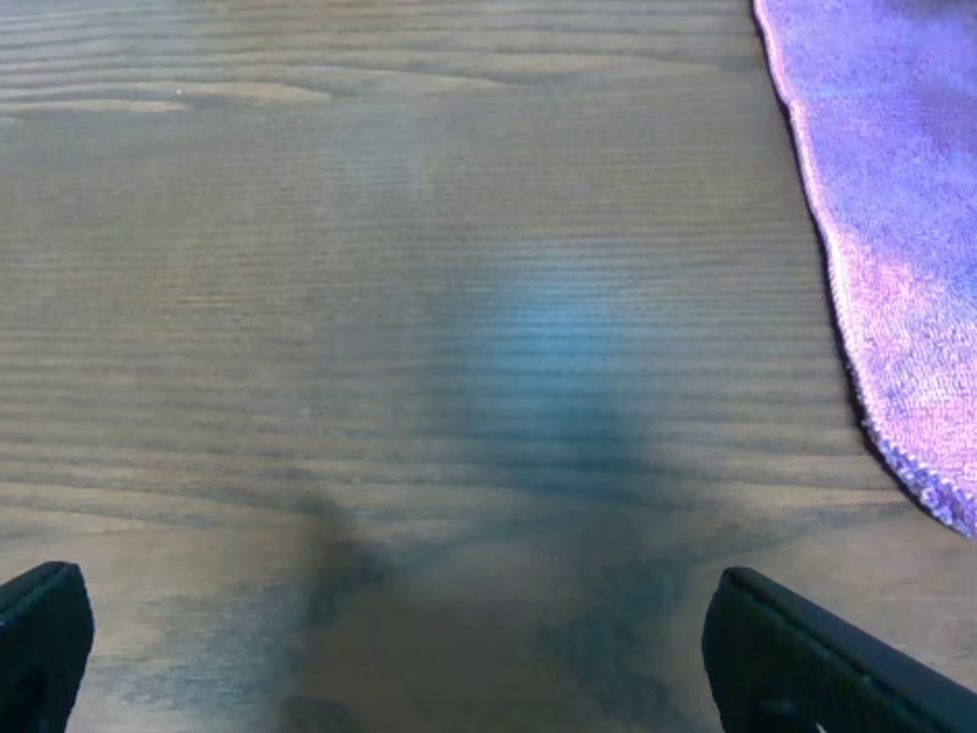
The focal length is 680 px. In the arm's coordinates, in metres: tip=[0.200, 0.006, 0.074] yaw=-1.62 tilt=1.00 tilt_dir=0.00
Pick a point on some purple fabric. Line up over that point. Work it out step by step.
Purple fabric: pixel (907, 63)
Where the gripper would land: (410, 672)
Gap right in the picture ≈ 0.200 m
Gap up in the picture ≈ 0.218 m
Picture right, in the arm's axes = (cos(yaw), sin(yaw)) = (cos(-1.62), sin(-1.62)) = (-0.049, -0.999)
Picture up, in the arm's axes = (-sin(yaw), cos(yaw)) = (0.999, -0.049)
Move = gap right × picture right + gap up × picture up = 0.200 × (-0.049, -0.999) + 0.218 × (0.999, -0.049) = (0.208, -0.210) m
Goal = tip + move = (0.200, 0.006) + (0.208, -0.210) = (0.408, -0.204) m
Distance to move = √(0.208² + (-0.210)²) = 0.296 m
Lined up already (within 0.02 m)? 0.296 ≥ 0.02, so no
